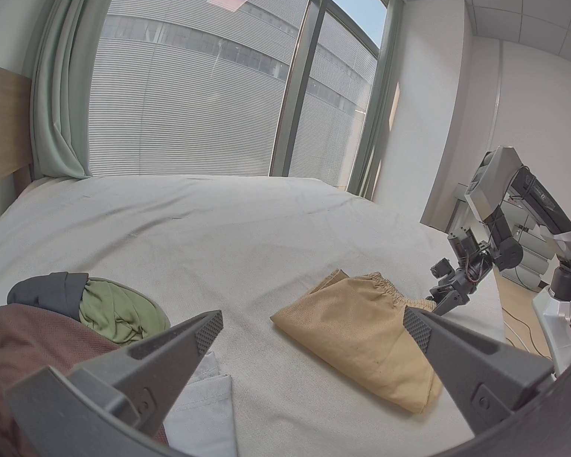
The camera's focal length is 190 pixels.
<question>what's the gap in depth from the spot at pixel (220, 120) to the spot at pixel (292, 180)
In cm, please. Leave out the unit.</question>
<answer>30.5</answer>
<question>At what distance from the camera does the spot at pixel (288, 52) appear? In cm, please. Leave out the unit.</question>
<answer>114.5</answer>
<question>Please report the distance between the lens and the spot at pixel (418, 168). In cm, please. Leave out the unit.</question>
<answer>163.6</answer>
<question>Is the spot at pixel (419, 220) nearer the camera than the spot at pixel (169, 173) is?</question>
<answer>No.</answer>
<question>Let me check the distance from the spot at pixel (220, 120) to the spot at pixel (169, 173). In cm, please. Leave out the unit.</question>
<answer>47.2</answer>
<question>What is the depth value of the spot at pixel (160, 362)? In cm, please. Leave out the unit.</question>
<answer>5.1</answer>
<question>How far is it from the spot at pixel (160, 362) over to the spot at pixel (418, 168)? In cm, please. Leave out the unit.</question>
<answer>221.5</answer>
